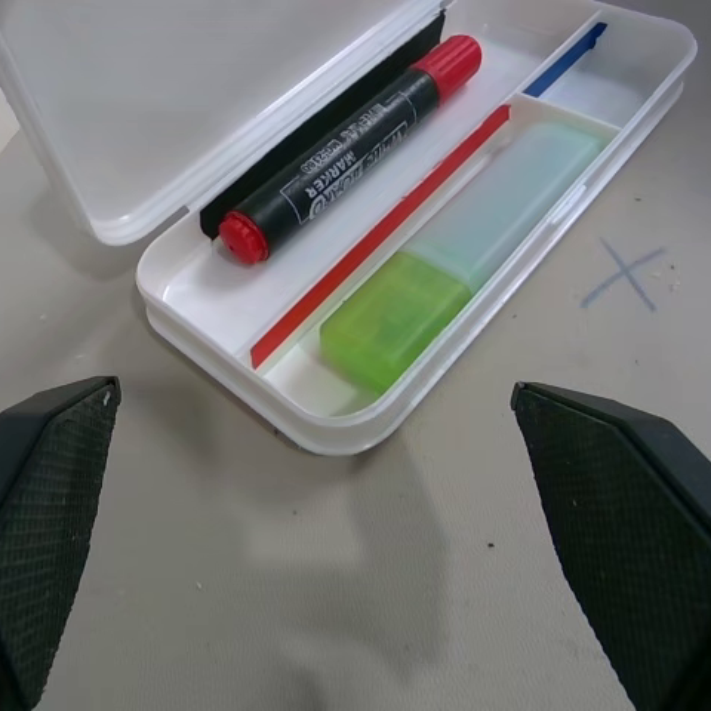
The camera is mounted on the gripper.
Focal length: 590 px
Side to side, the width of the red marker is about 17 mm.
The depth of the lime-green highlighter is 158 mm.
